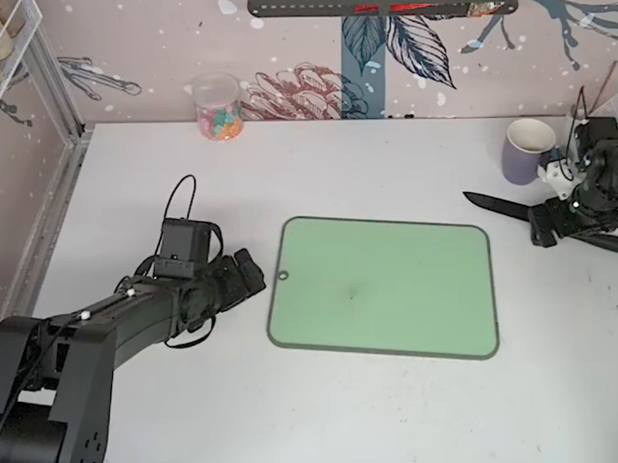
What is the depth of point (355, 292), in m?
0.976
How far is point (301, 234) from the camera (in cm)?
105.8
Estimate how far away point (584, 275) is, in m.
1.007
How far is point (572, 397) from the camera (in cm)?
87.2
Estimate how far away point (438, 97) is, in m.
1.240
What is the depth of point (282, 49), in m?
1.163
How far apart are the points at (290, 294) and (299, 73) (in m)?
0.441
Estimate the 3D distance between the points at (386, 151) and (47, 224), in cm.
63.7
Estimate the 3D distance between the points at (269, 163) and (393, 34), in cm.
33.6
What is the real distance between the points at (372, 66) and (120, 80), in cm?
48.5
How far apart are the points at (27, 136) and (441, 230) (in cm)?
75.9
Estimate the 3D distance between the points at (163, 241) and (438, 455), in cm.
45.9
